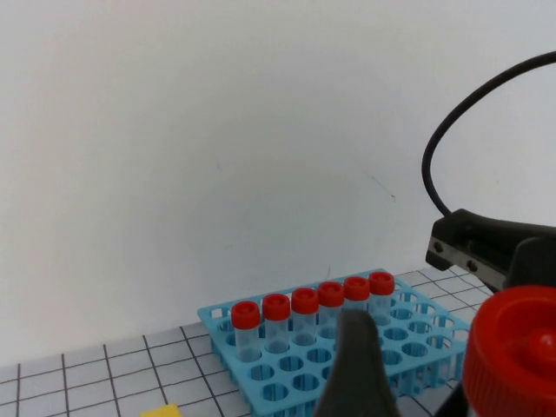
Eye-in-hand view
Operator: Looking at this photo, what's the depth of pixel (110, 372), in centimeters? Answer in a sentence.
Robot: The camera sees pixel (110, 372) at a depth of 63.6 centimeters.
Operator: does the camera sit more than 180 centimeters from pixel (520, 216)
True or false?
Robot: false
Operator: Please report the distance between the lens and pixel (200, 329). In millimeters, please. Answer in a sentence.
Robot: The distance from the camera to pixel (200, 329) is 724 millimeters.
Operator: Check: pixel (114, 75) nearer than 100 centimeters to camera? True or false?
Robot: true
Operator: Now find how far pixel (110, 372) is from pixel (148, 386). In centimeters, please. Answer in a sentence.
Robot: The real-world distance between pixel (148, 386) and pixel (110, 372) is approximately 5.9 centimeters.
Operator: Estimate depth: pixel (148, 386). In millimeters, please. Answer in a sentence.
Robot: The range from the camera to pixel (148, 386) is 610 millimeters.
